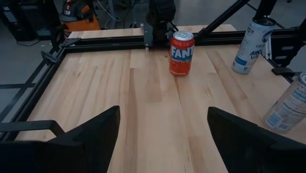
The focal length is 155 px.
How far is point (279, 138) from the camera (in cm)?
6.5
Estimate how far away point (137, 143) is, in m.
0.334
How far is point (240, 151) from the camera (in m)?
0.076
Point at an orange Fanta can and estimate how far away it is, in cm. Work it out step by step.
Pixel: (181, 53)
Endpoints: (181, 75), (182, 31)
Size in pixels = √((182 - 181)² + (75 - 31)²) = 44 px
Actual size ≈ 12.5 cm
Depth = focal length × actual size / size in pixels = 155 × 12.5 / 44 = 44.0 cm
